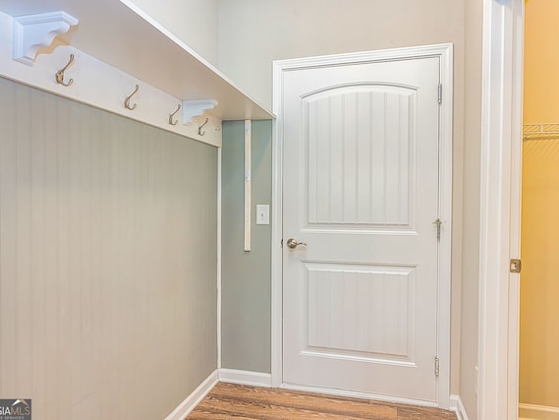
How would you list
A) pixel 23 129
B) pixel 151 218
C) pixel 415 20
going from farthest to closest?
pixel 415 20, pixel 151 218, pixel 23 129

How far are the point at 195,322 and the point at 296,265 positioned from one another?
695mm

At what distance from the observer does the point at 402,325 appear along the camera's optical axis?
213 centimetres

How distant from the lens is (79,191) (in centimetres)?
127

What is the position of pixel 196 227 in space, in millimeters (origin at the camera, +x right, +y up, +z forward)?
(-481, -104, 2101)

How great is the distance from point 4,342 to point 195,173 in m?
1.23

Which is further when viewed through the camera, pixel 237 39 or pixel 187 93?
pixel 237 39

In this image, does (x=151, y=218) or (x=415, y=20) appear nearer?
(x=151, y=218)

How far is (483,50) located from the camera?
4.99 feet

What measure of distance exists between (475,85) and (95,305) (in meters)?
1.92

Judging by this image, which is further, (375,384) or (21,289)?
(375,384)

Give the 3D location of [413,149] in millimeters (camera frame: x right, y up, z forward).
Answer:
(778, 354, 2080)

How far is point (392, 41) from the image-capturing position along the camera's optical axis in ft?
6.95

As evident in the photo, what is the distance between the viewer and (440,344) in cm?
206

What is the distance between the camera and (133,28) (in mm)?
1047

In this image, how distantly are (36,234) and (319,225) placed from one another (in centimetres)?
151

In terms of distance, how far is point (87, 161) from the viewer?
1306 millimetres

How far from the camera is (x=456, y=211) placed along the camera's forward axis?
2031 mm

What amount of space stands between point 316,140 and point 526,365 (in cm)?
172

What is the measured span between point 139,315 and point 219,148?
3.84ft

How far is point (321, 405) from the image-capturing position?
6.88 ft

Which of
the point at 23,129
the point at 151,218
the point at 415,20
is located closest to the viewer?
the point at 23,129

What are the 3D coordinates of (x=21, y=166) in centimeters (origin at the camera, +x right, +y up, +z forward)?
(-76, 13, 106)
